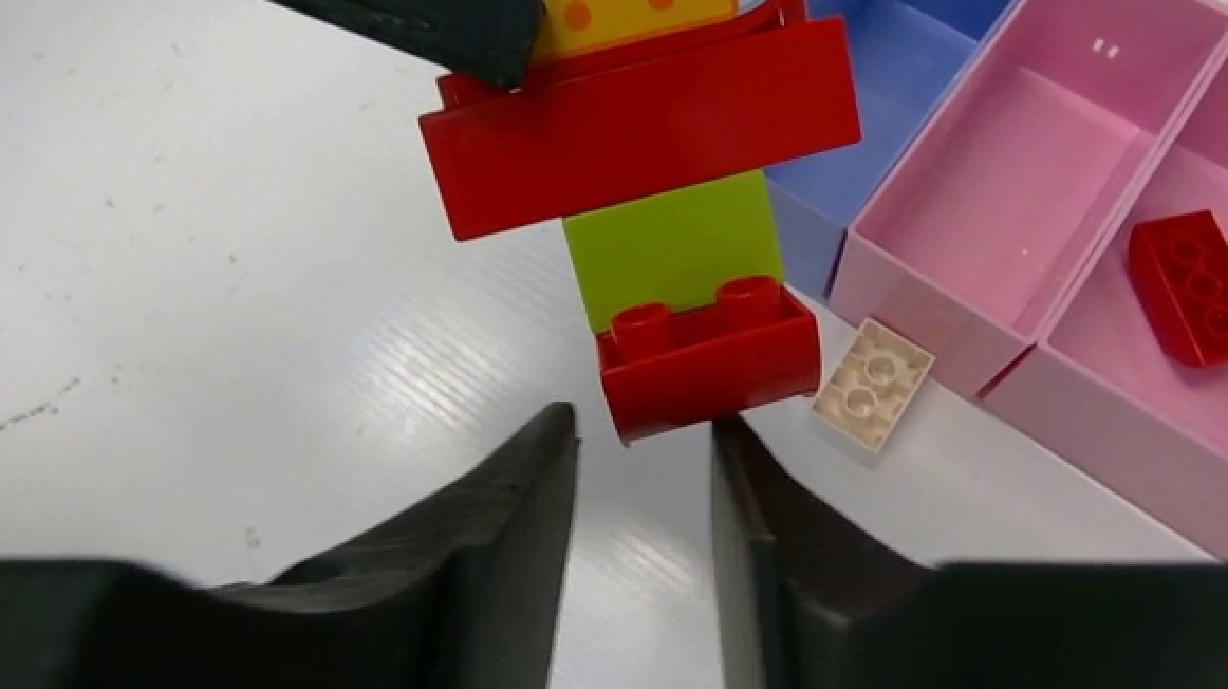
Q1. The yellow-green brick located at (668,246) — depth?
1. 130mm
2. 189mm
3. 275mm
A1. 1.

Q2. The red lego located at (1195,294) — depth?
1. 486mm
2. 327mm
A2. 2.

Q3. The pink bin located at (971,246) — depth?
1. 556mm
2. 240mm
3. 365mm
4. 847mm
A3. 3.

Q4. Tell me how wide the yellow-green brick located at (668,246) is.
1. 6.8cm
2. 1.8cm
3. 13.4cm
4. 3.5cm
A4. 2.

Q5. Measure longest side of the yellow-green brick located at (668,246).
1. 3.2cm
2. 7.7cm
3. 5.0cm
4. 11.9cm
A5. 1.

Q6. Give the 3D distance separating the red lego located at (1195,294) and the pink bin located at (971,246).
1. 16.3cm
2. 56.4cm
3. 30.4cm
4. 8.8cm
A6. 4.

